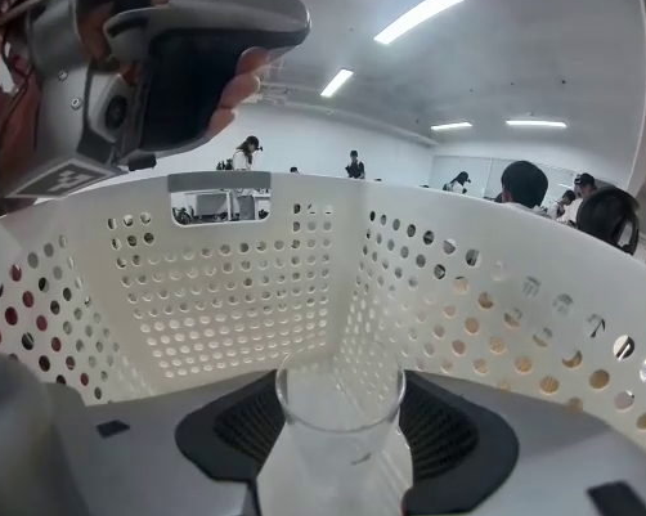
pixel (230, 133) z distance from camera	4.20 meters
distance between pixel (429, 108) and pixel (230, 133)	5.34 meters
estimated depth of pixel (435, 152)	5.41 meters
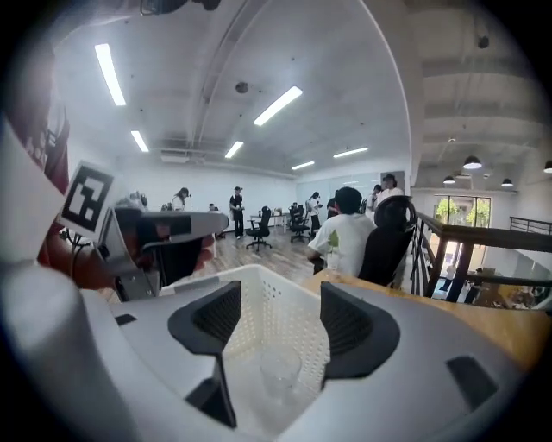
pixel (262, 230) z distance from camera	3.42 meters
distance between pixel (272, 139) and pixel (224, 104)	2.38 meters
estimated depth of pixel (272, 139)	4.53 meters
